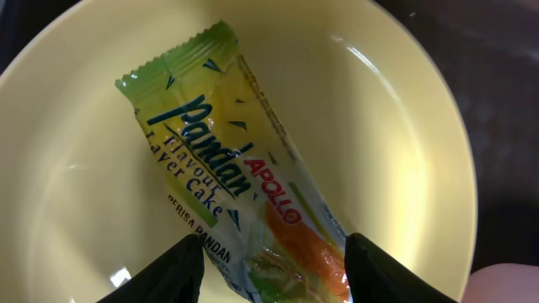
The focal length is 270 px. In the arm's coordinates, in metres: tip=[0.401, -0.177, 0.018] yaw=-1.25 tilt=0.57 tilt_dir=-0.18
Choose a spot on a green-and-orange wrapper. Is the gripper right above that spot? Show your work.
Green-and-orange wrapper: at (228, 169)
Spot straight below the gripper: (269, 248)
Gap right in the image ≈ -0.014 m
Gap up in the image ≈ 0.027 m
Image right, in the arm's axes = (cos(yaw), sin(yaw)) = (cos(-1.25), sin(-1.25)) = (0.315, -0.949)
Image up, in the arm's axes = (-sin(yaw), cos(yaw)) = (0.949, 0.315)
Move = gap right * image right + gap up * image up = -0.014 * (0.315, -0.949) + 0.027 * (0.949, 0.315) = (0.021, 0.022) m
Goal = tip + move = (0.401, -0.177) + (0.021, 0.022) = (0.422, -0.155) m
Distance to move = sqrt(0.021^2 + 0.022^2) = 0.030 m
Lined up (within 0.02 m)? 0.030 >= 0.02, so no
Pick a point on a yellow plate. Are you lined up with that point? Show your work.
Yellow plate: at (404, 151)
Spot straight below the gripper: (269, 248)
Gap right in the image ≈ 0.070 m
Gap up in the image ≈ 0.035 m
Image right, in the arm's axes = (cos(yaw), sin(yaw)) = (cos(-1.25), sin(-1.25)) = (0.315, -0.949)
Image up, in the arm's axes = (-sin(yaw), cos(yaw)) = (0.949, 0.315)
Move = gap right * image right + gap up * image up = 0.070 * (0.315, -0.949) + 0.035 * (0.949, 0.315) = (0.055, -0.055) m
Goal = tip + move = (0.401, -0.177) + (0.055, -0.055) = (0.456, -0.232) m
Distance to move = sqrt(0.055^2 + (-0.055)^2) = 0.078 m
Lined up (within 0.02 m)? 0.078 >= 0.02, so no
